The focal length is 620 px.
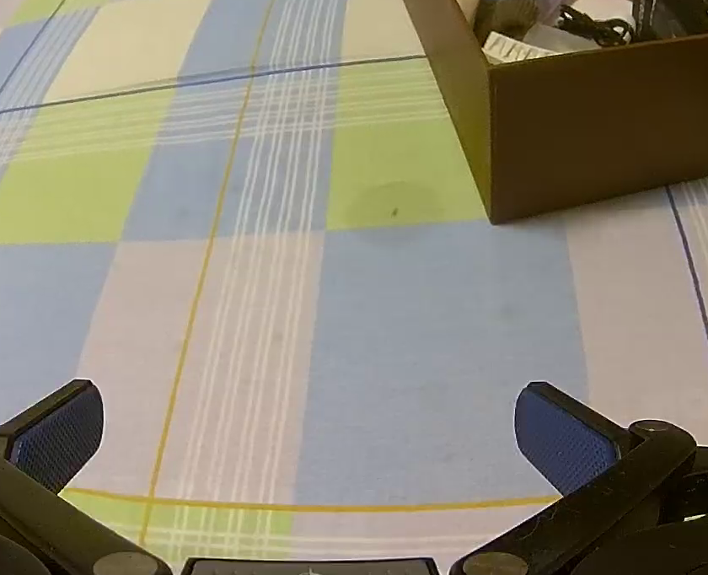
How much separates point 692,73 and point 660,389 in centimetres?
16.7

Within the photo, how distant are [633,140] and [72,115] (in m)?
0.458

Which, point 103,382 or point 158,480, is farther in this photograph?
point 103,382

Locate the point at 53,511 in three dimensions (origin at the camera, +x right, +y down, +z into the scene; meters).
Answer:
(-0.035, 0.028, 0.066)

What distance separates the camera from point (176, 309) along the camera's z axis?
0.376 meters

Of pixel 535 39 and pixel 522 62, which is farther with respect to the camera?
pixel 535 39

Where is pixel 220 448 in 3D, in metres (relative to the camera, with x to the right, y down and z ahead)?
(-0.069, 0.085, 0.320)

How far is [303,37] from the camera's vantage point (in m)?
0.520

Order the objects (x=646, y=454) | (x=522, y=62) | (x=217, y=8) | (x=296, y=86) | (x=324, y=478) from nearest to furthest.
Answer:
(x=646, y=454) < (x=522, y=62) < (x=324, y=478) < (x=296, y=86) < (x=217, y=8)

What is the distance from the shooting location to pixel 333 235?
0.391m

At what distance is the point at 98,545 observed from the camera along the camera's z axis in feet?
0.201

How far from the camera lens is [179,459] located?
0.319 metres

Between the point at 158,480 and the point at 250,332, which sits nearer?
the point at 158,480

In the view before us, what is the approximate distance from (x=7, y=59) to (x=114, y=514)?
1.786 ft

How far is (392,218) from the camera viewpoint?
1.286ft

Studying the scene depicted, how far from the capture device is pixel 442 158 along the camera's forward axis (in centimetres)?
41.5

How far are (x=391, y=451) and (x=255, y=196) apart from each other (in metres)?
0.201

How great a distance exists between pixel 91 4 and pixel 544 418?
70.8 centimetres

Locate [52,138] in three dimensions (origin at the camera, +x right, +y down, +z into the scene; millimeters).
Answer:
(-264, -128, 500)

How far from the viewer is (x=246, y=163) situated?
442 millimetres

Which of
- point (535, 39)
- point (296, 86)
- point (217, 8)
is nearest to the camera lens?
point (535, 39)

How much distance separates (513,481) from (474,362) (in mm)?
68

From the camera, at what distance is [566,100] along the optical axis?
0.980ft
